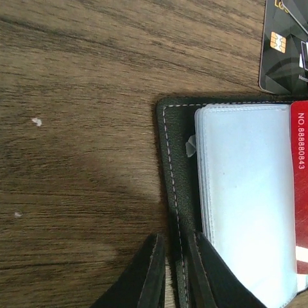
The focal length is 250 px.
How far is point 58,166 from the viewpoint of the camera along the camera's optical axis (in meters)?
0.086

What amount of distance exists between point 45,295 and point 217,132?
0.082 meters

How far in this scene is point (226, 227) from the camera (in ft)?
0.329

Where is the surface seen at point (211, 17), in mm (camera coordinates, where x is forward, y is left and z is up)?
(110, -26, 61)

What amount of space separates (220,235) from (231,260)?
1.3cm

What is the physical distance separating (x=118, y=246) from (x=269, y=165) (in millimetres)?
72

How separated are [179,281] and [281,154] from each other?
7.2 centimetres

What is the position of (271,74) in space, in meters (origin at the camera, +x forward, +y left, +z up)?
(0.123, -0.060, 0.041)

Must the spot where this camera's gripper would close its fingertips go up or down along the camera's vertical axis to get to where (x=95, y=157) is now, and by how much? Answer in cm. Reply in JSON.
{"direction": "up", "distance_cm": 3.4}

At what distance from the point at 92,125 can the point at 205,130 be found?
0.041m

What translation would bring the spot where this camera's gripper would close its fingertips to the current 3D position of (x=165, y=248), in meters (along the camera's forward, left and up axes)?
(0.005, 0.004, -0.002)

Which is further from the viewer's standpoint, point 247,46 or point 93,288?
point 247,46

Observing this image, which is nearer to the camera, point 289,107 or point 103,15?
point 103,15

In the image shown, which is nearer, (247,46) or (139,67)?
(139,67)

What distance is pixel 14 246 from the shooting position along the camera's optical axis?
80 millimetres

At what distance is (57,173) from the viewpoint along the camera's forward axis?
0.281ft

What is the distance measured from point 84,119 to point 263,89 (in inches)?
3.42

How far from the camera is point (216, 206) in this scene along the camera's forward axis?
0.321ft

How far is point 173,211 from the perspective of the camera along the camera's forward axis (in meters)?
0.099

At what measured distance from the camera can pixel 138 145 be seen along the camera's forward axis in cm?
9.6

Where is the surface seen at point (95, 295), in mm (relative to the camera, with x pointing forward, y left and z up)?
(89, 21, -50)

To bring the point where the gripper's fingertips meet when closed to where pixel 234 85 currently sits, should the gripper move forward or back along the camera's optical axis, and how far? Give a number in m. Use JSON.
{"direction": "forward", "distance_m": 0.020}

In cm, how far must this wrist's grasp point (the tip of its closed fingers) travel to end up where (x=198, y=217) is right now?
1.5

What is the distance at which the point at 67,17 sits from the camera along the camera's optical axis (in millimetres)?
88

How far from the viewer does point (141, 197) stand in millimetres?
96
